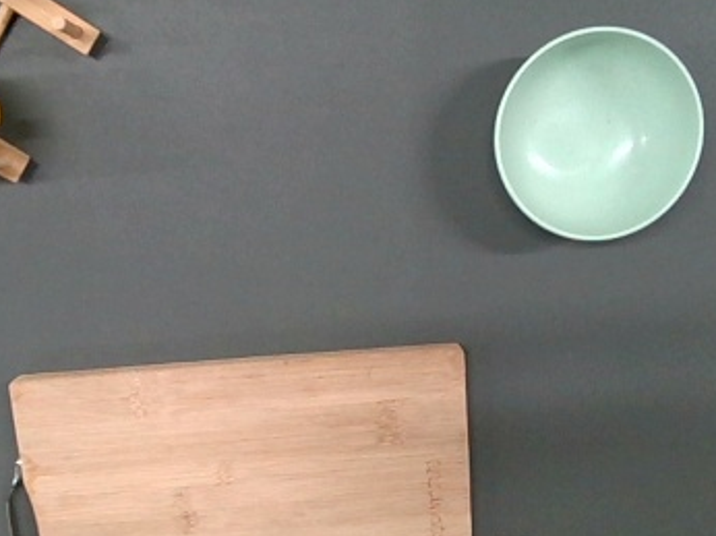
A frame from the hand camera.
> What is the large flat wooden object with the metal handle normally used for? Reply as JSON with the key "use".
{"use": "cutting and chopping food"}
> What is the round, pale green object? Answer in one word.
Bowl
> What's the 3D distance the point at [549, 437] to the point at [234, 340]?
About 9.8 inches
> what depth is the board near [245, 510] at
About 23.3 inches
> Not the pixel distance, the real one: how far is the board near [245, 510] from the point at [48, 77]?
About 13.5 inches
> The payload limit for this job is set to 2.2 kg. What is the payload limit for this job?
The payload limit for this job is 2.2 kg.
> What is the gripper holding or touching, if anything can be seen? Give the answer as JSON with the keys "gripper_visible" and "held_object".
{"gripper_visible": false, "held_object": null}
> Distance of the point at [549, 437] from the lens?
About 24.1 inches
